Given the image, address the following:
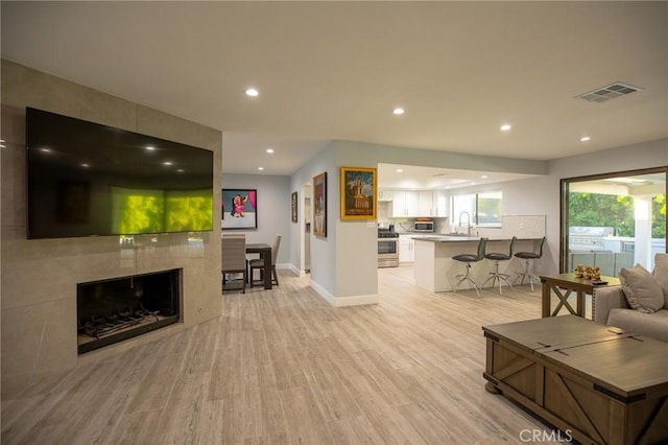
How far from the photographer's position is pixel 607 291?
2852 millimetres

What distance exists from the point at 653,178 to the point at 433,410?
523 centimetres

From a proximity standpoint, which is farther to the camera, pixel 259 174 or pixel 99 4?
pixel 259 174

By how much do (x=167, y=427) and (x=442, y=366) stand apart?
2.12m

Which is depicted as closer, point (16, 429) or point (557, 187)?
point (16, 429)

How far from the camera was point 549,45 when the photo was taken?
204cm

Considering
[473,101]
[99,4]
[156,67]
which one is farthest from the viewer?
[473,101]

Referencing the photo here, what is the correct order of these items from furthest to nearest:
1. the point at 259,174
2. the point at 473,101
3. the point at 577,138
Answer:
the point at 259,174 > the point at 577,138 > the point at 473,101

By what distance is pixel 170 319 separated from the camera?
11.4 feet

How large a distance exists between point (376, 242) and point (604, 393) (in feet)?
10.7

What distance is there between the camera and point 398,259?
831cm

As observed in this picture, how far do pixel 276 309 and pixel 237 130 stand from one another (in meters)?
2.52

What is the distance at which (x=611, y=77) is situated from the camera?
99.0 inches

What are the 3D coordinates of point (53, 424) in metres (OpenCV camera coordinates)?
(-1.75, 1.26, 1.91)

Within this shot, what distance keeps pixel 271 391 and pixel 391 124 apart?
310 centimetres

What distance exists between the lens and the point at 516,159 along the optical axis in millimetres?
5832

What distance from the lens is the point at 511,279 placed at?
605 centimetres

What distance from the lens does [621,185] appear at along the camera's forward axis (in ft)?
16.6

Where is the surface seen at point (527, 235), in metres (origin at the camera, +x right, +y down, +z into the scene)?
(4.04, 0.27, 6.38)

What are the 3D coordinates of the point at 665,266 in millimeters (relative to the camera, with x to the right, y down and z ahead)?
(3164, 424, 2918)

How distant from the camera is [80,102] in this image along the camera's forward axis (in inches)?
105

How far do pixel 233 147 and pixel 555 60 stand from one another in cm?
422

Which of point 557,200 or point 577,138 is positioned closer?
point 577,138
